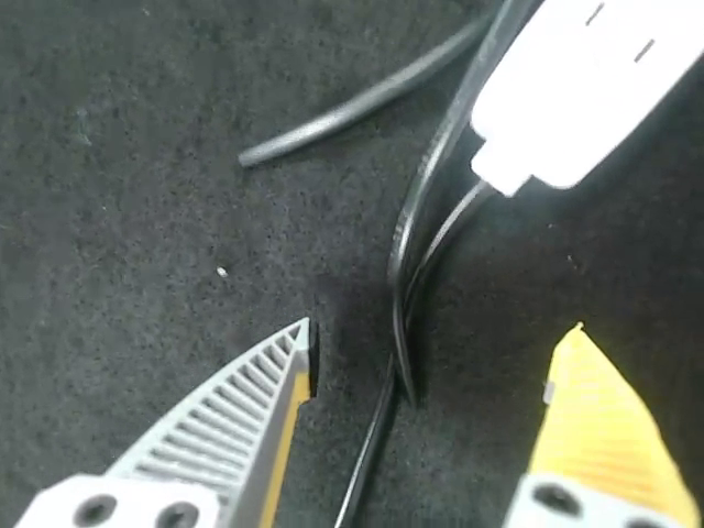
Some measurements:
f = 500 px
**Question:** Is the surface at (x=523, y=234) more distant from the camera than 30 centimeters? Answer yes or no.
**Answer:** No.

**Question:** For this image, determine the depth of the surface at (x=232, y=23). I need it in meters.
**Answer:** 0.131 meters.

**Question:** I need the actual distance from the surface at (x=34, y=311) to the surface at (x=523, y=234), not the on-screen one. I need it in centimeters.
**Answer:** 14.0 centimeters.

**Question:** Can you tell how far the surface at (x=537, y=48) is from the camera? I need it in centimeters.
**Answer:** 10.3 centimeters.

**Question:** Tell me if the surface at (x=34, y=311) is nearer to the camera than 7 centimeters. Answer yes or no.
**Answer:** No.

